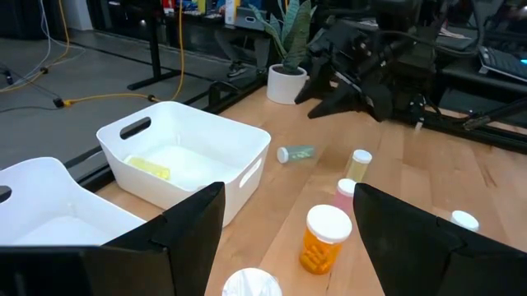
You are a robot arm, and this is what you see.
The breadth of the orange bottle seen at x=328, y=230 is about 3.7 centimeters.
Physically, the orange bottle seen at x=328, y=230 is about 7.5 centimeters in length.
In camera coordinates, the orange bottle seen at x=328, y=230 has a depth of 25.4 centimeters.
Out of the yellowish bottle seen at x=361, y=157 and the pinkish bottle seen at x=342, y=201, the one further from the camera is the yellowish bottle.
